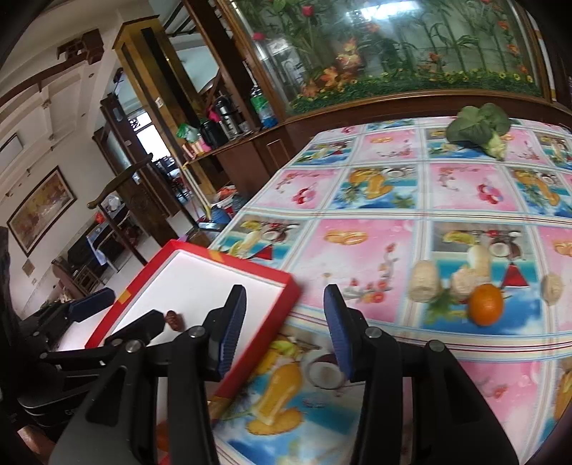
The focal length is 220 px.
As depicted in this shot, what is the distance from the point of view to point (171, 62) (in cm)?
143.2

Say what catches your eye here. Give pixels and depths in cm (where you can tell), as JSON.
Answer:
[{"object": "desk", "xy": [358, 258], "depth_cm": 21.5}, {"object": "orange", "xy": [485, 304]}, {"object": "pale chunks", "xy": [424, 285], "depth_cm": 13.7}, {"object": "dark red oval date", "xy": [174, 319], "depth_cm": 21.6}]

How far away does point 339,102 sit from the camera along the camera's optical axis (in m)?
1.07

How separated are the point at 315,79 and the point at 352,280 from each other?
4.247 ft

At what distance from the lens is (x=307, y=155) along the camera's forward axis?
19.09 inches

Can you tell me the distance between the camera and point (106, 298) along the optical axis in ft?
0.49

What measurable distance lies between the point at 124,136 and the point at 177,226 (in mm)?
1769

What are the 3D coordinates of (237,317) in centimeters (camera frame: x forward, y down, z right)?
(9.8, 3.9, -2.2)

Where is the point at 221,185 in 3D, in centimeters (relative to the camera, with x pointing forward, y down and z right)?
(208.7, -50.3, -61.2)

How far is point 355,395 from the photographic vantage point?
11.6 cm

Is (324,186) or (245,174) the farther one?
(245,174)

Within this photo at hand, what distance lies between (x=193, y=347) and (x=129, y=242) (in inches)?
43.77

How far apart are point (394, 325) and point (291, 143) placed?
1.43m

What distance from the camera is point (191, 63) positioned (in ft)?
9.99

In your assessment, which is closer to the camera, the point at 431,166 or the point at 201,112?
the point at 431,166

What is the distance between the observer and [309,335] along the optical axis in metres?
0.17

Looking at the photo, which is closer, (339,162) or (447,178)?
(447,178)

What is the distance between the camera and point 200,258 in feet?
1.01
